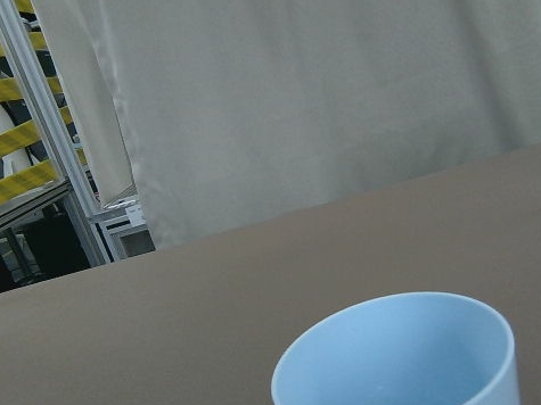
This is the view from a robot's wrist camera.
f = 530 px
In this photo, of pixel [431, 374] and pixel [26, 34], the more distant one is pixel [26, 34].
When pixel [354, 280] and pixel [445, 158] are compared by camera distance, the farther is pixel [445, 158].
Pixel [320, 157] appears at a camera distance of 1228 millimeters.
